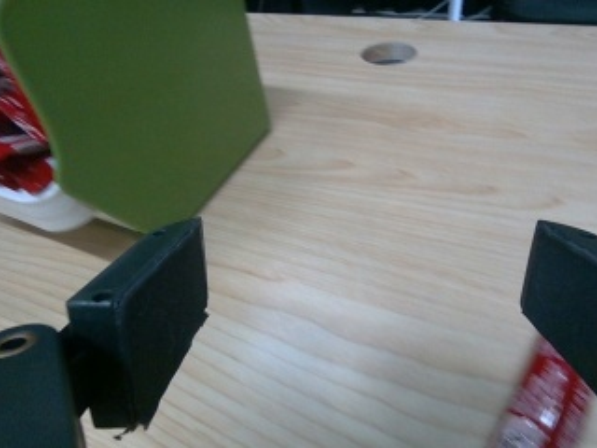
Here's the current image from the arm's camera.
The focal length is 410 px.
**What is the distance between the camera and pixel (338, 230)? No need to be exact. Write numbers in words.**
twenty-two centimetres

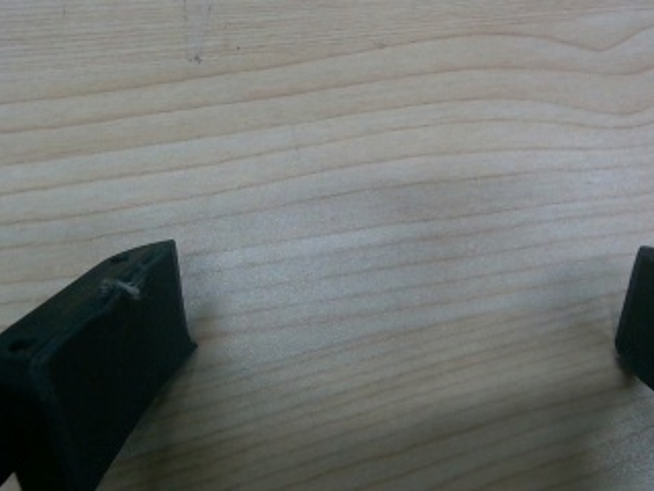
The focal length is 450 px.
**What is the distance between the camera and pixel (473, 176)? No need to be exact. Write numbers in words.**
eleven centimetres

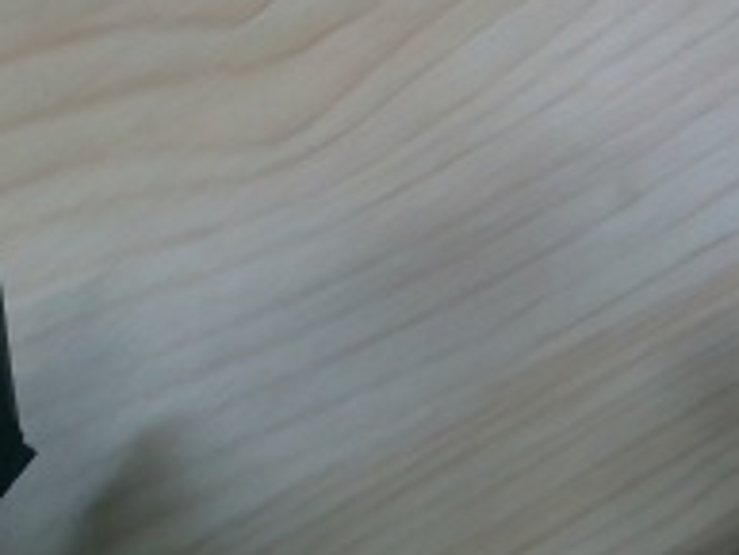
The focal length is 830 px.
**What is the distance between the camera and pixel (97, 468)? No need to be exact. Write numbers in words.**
eleven centimetres

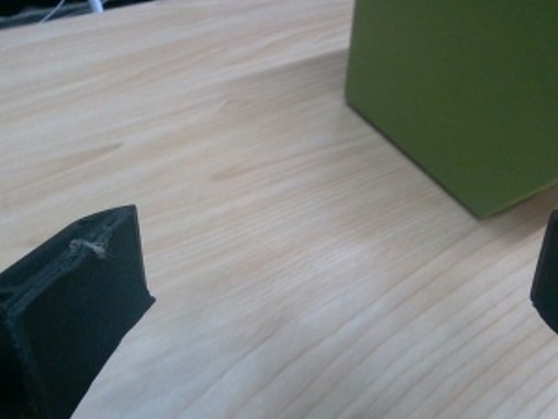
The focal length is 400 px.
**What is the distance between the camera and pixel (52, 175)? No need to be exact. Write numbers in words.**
twenty-two centimetres

